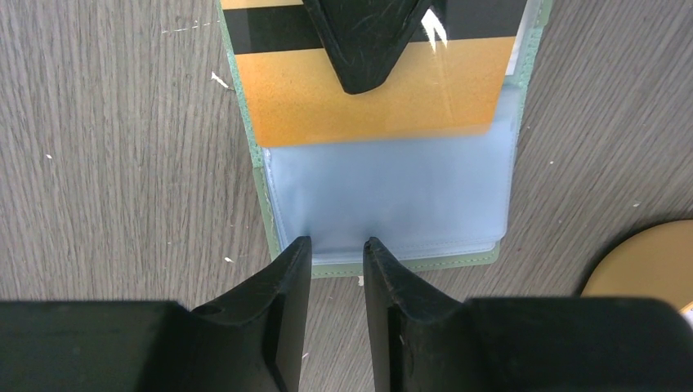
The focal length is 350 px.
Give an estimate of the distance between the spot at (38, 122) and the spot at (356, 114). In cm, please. About 11.3cm.
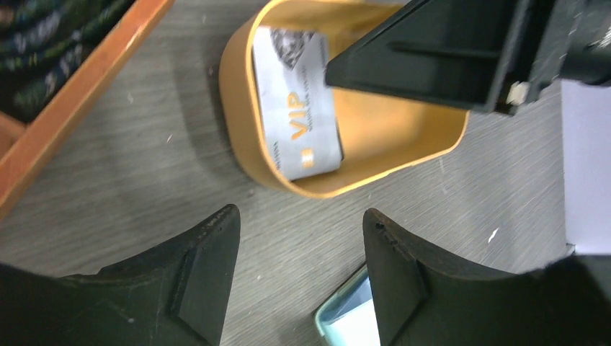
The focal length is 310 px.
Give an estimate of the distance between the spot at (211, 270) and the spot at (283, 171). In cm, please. About 8.5cm.
